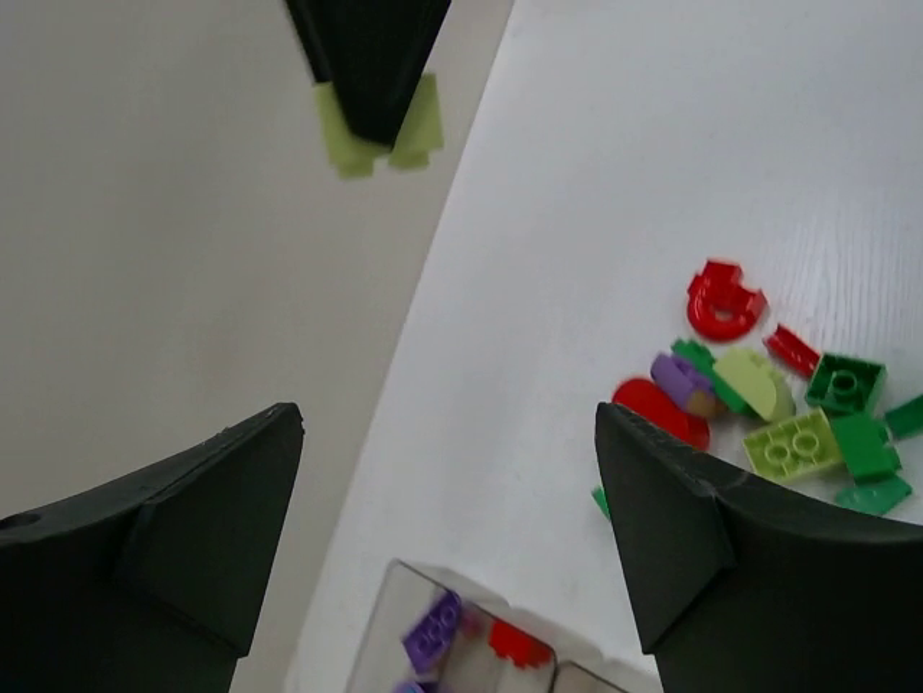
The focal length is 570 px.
Input: If the picture were mirrored top-to-bottom, would the purple lego at x=427, y=641 then sit nearer the bottom edge than the green brick at x=793, y=448?
Output: no
Input: Swiping the green brick at x=793, y=448 away from the gripper: left or right, from the camera's view?
Output: right
Input: Looking from the camera, where would a wedge on the green brick at x=793, y=448 stop it from drifting sideways into the purple lego at x=427, y=641, left or right?
Output: left
